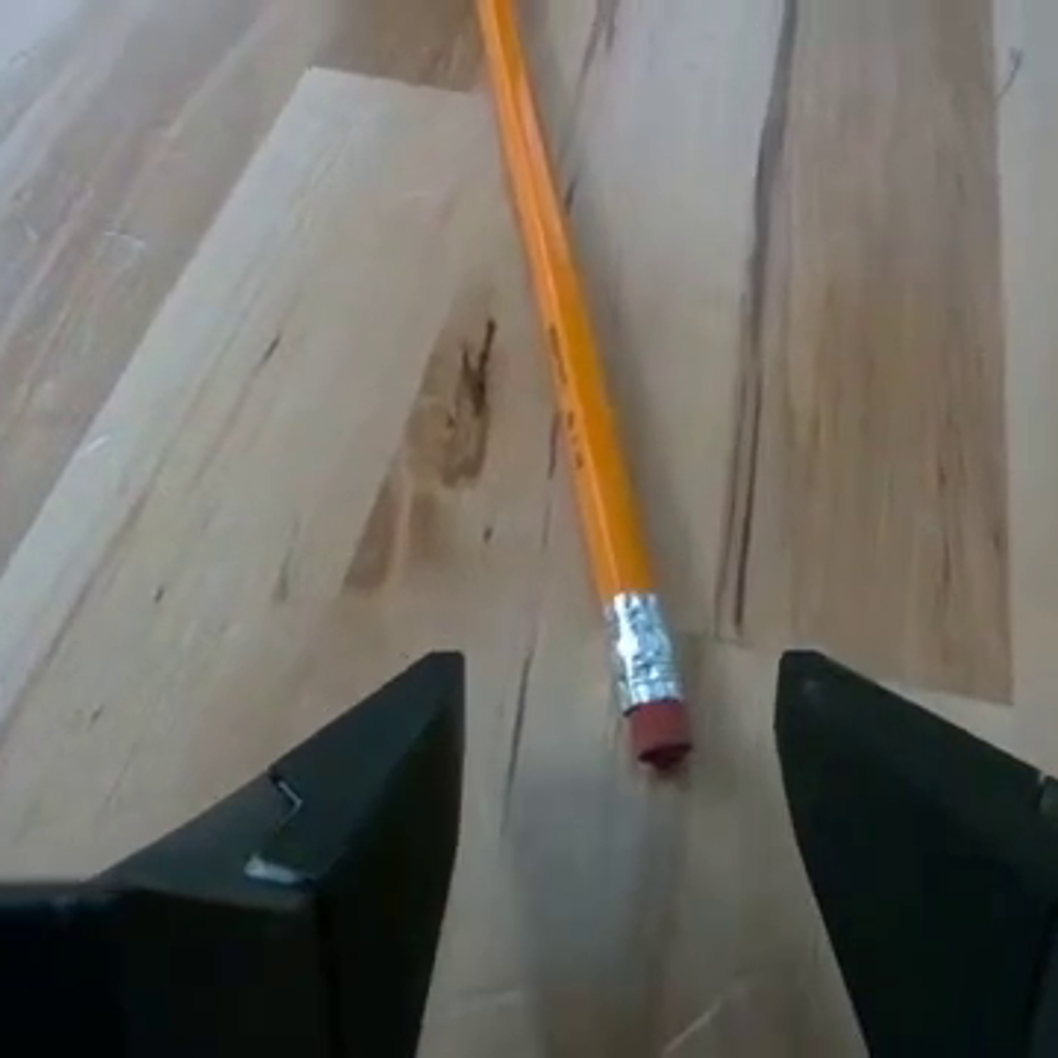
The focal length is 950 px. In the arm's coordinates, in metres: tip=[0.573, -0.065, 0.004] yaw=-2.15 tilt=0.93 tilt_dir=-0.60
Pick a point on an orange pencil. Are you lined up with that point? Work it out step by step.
Orange pencil: at (562, 324)
Where the gripper would land if lowered vertically: (632, 730)
Gap right in the picture ≈ -0.008 m
Gap up in the picture ≈ 0.065 m
Picture right, in the arm's axes = (cos(yaw), sin(yaw)) = (cos(-2.15), sin(-2.15)) = (-0.547, -0.837)
Picture up, in the arm's axes = (-sin(yaw), cos(yaw)) = (0.837, -0.547)
Move = gap right * picture right + gap up * picture up = -0.008 * (-0.547, -0.837) + 0.065 * (0.837, -0.547) = (0.059, -0.029) m
New position = tip + move = (0.573, -0.065) + (0.059, -0.029) = (0.632, -0.094) m
Length of the move = sqrt(0.059^2 + (-0.029)^2) = 0.066 m
Lined up (within 0.02 m)? 0.066 >= 0.02, so no
